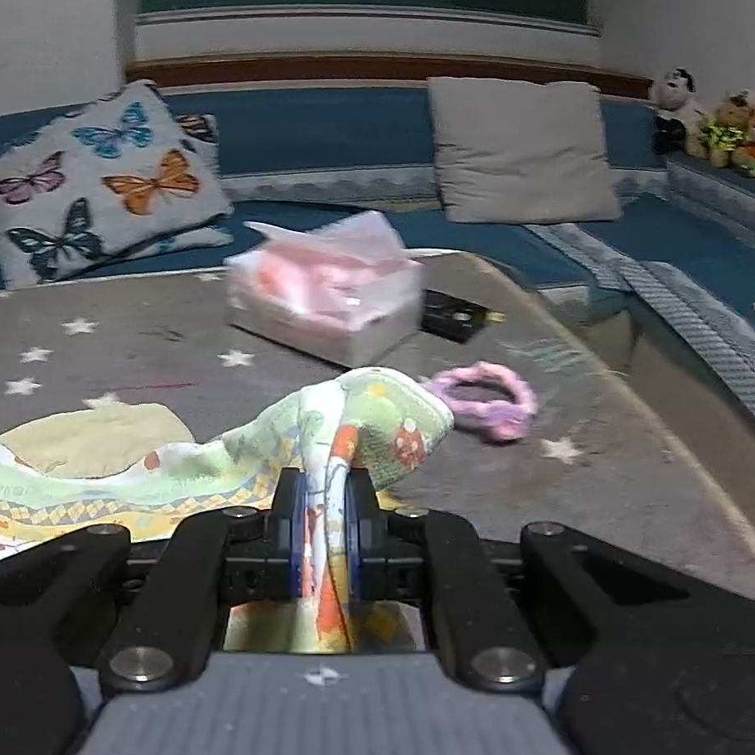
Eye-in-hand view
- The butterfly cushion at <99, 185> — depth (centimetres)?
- It's roughly 142.5 cm from the lens.
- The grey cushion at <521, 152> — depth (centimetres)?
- It's roughly 172.6 cm from the lens.
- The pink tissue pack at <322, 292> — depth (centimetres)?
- It's roughly 40.7 cm from the lens.
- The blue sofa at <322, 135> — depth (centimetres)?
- It's roughly 178.6 cm from the lens.
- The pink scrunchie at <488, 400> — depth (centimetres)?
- It's roughly 37.0 cm from the lens.
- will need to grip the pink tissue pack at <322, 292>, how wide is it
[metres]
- Probably around 0.096 m.
